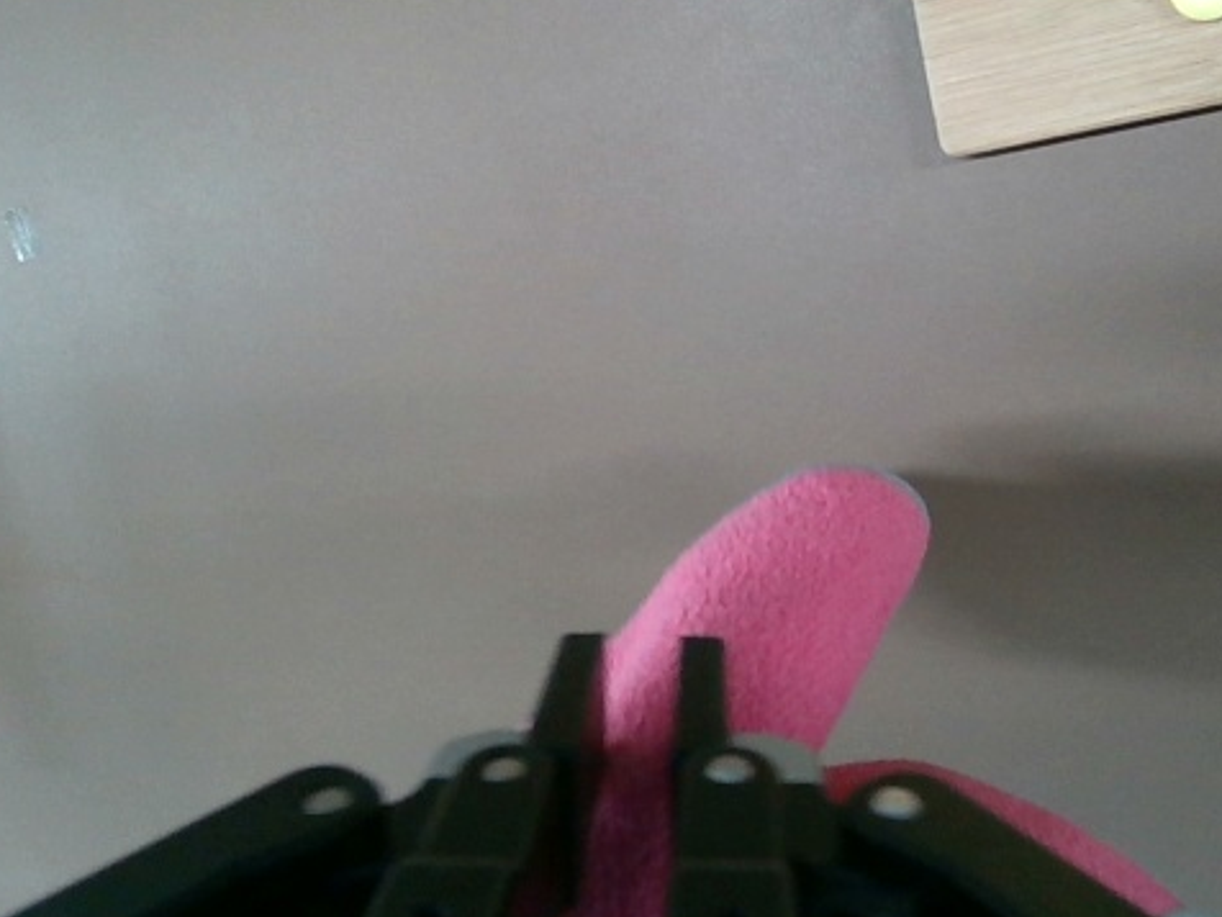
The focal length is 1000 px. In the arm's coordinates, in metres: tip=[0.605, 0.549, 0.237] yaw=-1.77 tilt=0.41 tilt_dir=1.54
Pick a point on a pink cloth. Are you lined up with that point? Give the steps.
Pink cloth: pixel (802, 576)
Going straight down, the gripper lands at: (644, 697)
Gap right in the picture ≈ 0.018 m
Gap up in the picture ≈ 0.012 m
Picture right, in the arm's axes = (cos(yaw), sin(yaw)) = (cos(-1.77), sin(-1.77)) = (-0.198, -0.980)
Picture up, in the arm's axes = (-sin(yaw), cos(yaw)) = (0.980, -0.198)
Move = gap right × picture right + gap up × picture up = 0.018 × (-0.198, -0.980) + 0.012 × (0.980, -0.198) = (0.008, -0.020) m
Target = tip + move = (0.605, 0.549) + (0.008, -0.020) = (0.613, 0.529) m
Distance to move = √(0.008² + (-0.020)²) = 0.022 m
Lined up (within 0.02 m)? 0.022 ≥ 0.02, so no
